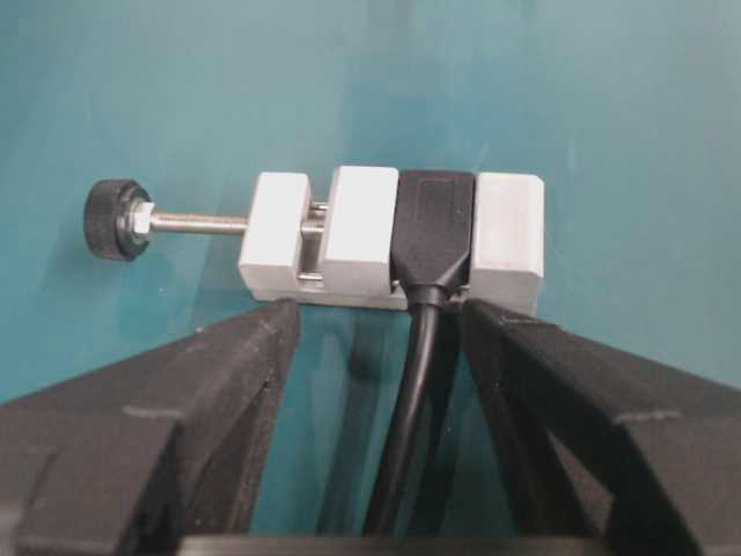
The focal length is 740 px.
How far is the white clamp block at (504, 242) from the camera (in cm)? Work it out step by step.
Actual size ≈ 1.3 cm
Edges: (473, 240), (542, 245)
Apparent size = √((542 - 473)² + (245 - 240)²) = 69 px
Distance from the camera = focal length · actual size / apparent size = 740 · 1.3 / 69 = 13.9 cm
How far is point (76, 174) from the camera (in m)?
0.197
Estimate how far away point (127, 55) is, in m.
0.216
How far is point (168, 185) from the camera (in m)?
0.192
